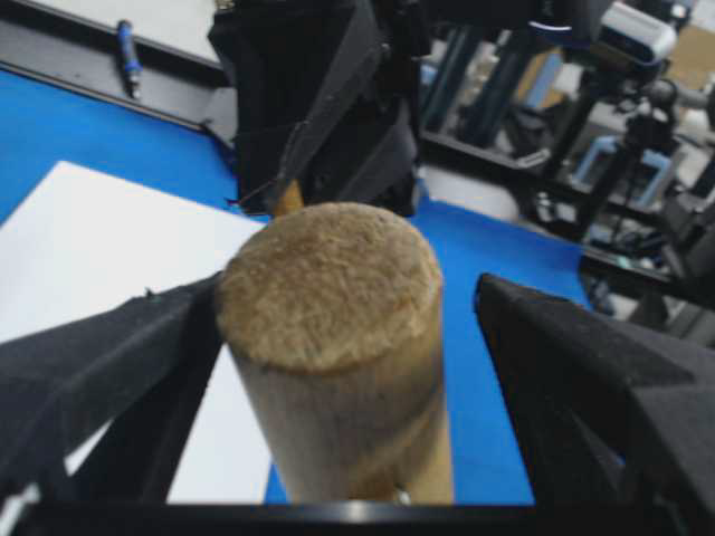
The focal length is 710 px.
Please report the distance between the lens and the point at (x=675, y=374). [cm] 9.7
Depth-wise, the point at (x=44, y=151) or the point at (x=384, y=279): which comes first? point at (x=384, y=279)
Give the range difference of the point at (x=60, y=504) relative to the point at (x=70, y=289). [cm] -40.8
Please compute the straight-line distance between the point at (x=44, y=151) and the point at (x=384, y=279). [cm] 58.1
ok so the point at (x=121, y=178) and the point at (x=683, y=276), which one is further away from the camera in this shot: point at (x=683, y=276)
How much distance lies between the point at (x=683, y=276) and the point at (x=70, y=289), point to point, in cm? 66.1
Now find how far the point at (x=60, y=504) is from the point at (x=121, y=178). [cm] 57.9
